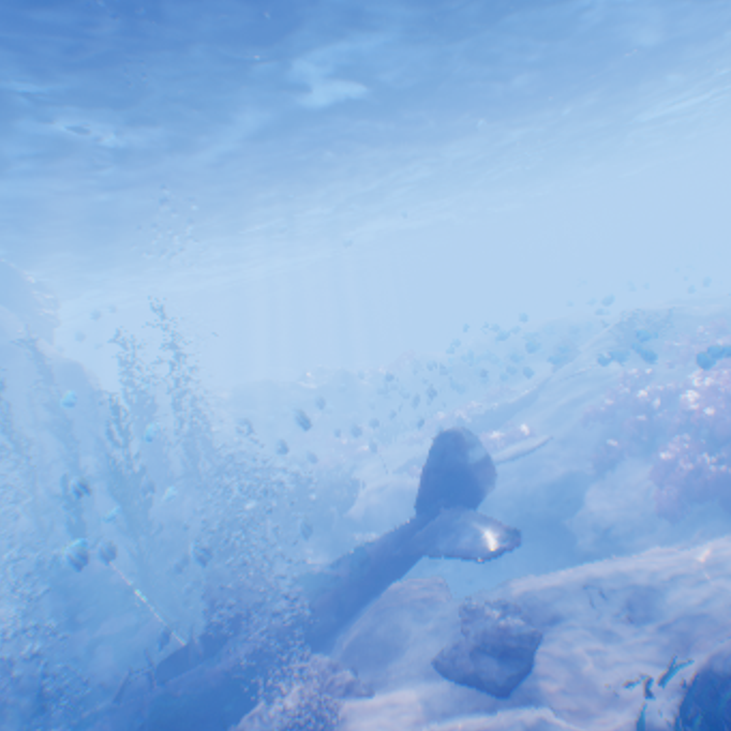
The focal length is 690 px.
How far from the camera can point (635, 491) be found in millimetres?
18955

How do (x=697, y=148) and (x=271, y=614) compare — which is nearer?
(x=271, y=614)

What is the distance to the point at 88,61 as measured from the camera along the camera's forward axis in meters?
14.4

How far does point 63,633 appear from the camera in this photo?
14.9m

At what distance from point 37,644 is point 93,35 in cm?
1208

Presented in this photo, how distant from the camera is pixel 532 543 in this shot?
20653mm

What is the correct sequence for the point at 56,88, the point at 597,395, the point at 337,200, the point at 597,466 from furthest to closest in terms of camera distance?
the point at 337,200 > the point at 597,395 > the point at 597,466 > the point at 56,88

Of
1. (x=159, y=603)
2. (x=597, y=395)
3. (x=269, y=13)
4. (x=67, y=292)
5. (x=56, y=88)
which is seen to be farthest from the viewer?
(x=67, y=292)

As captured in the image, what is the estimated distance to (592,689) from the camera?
31.8ft

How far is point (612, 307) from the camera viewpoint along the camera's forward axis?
70067mm

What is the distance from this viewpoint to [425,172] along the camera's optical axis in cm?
3661

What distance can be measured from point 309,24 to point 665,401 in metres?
16.4

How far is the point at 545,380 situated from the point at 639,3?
1562cm

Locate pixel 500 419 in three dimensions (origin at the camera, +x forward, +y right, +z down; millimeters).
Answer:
(28151, 5691, 2147)

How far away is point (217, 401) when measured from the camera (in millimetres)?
37054

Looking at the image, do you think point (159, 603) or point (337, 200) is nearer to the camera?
point (159, 603)

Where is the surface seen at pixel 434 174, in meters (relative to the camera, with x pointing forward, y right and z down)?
(37.93, 4.00, -10.84)

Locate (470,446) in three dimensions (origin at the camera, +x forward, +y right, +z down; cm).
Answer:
(1407, 222, 164)

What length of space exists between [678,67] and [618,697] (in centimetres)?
2623

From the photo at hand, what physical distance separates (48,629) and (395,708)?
845 centimetres

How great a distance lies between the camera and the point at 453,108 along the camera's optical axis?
24799 mm

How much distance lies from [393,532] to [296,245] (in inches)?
1726

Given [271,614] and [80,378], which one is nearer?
[271,614]
